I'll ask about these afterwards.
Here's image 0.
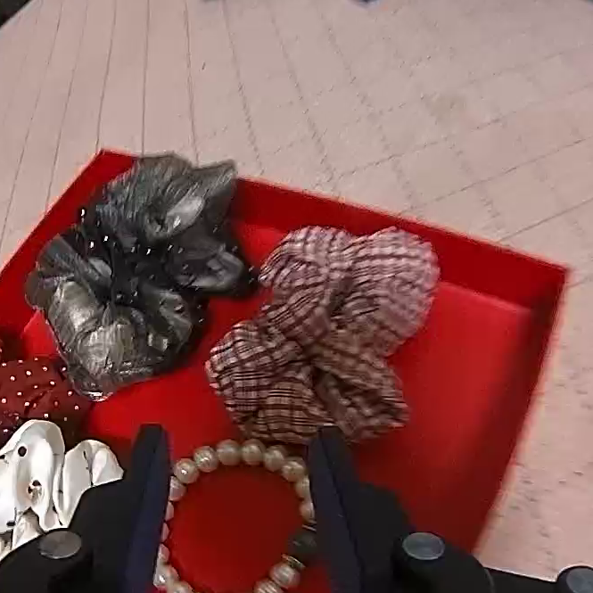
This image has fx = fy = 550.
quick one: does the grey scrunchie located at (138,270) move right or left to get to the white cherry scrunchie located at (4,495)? left
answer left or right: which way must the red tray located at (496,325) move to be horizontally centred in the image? left
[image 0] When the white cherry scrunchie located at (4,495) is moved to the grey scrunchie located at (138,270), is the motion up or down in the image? up
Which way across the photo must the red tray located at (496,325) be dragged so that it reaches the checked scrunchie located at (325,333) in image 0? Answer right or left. left
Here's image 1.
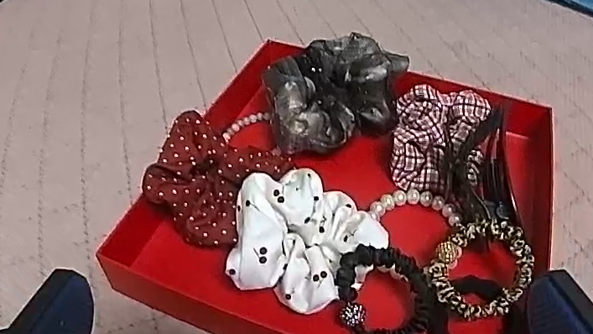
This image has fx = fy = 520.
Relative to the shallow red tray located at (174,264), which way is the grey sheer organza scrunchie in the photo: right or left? right
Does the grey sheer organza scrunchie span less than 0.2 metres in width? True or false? true
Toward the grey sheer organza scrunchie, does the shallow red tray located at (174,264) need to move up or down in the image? up
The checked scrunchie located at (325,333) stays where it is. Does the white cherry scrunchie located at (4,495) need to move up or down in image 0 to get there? up
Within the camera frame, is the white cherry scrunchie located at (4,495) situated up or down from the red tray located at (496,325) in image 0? down
